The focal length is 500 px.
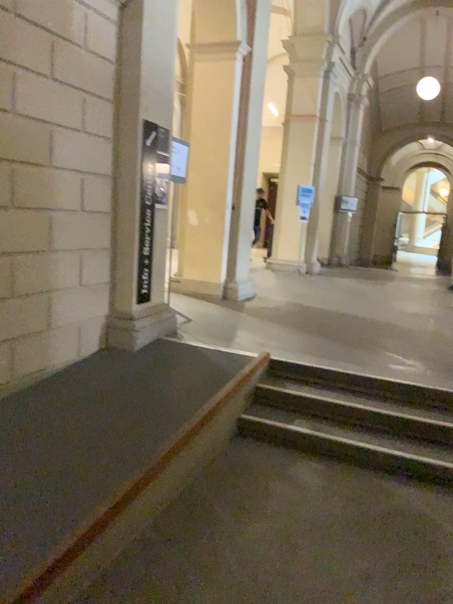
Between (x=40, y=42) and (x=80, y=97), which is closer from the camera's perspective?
(x=40, y=42)

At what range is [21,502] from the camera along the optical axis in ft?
7.41

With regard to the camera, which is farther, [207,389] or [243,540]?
[207,389]

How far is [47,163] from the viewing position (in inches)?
130

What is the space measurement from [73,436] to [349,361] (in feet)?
7.73

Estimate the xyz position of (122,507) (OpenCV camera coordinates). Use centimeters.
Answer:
(-47, 93, 226)

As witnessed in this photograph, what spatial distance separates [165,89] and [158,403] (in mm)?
2583

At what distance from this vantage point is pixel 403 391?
12.5ft

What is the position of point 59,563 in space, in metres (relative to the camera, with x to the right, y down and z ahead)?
(-0.62, 0.98, 1.86)

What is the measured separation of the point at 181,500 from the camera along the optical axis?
2.71m

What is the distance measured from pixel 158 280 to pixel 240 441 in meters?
1.76

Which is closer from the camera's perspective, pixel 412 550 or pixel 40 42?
pixel 412 550

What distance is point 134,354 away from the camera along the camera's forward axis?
4078 millimetres

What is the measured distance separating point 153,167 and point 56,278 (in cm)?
133

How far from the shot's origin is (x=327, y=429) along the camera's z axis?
3.49 m

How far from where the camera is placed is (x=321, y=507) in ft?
9.04

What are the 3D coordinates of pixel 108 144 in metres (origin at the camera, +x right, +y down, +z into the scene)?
(-0.93, -1.22, 3.94)

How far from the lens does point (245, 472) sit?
3.06m

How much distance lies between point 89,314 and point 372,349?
8.18 ft

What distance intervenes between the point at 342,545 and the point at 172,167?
3241mm

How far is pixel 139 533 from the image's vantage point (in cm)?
239

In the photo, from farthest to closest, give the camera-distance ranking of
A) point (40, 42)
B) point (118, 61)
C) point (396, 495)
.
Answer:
point (118, 61)
point (40, 42)
point (396, 495)

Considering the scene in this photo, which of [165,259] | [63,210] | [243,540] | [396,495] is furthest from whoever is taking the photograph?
[165,259]
